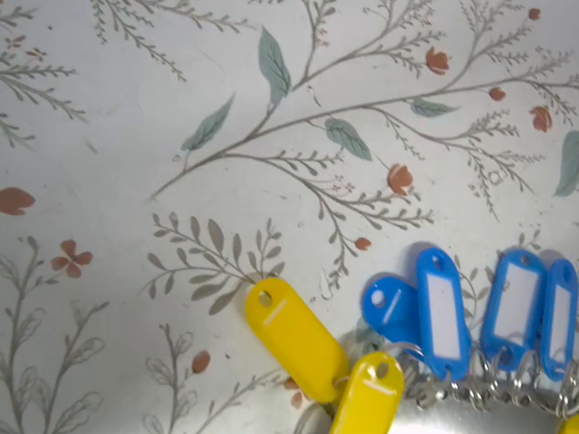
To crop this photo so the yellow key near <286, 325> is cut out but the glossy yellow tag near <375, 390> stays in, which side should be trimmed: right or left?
Left
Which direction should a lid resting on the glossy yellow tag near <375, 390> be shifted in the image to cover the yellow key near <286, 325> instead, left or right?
Left
